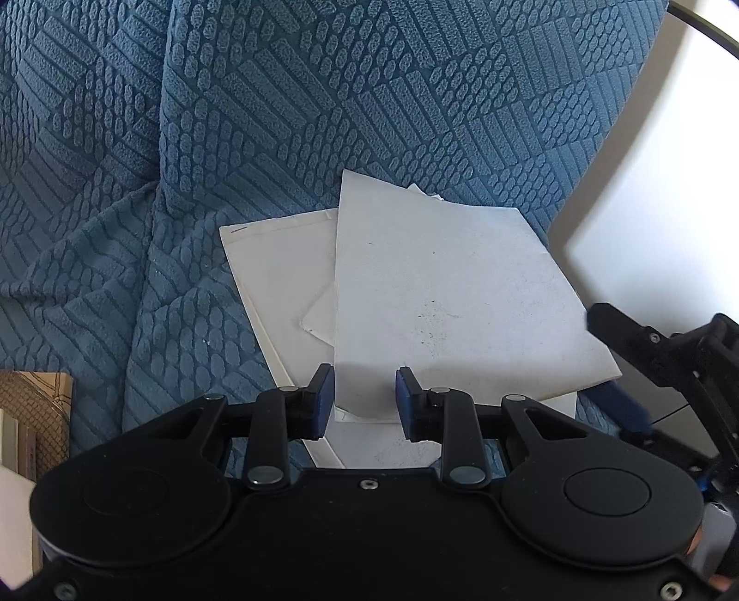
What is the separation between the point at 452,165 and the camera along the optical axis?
0.904ft

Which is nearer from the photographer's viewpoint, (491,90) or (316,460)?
(316,460)

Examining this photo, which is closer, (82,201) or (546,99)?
(82,201)

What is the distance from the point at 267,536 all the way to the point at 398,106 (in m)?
0.247

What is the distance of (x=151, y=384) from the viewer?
14.6 cm

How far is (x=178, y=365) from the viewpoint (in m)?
0.158

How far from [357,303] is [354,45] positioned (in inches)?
6.32

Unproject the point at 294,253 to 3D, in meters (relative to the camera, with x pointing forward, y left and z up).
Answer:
(0.225, 0.048, 0.026)

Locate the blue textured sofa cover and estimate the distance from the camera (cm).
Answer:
(277, 93), 18.4 cm

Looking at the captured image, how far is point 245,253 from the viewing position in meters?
0.214

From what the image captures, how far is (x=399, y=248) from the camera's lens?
9.30 inches

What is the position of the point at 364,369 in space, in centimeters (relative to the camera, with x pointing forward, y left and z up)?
(18.0, 0.1, -4.0)

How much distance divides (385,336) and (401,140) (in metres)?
0.150

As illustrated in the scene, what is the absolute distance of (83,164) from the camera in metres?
0.172

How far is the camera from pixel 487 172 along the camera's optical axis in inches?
11.10

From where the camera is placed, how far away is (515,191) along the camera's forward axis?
0.296 m

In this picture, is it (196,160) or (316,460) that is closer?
(316,460)

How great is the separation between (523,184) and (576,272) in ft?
0.614
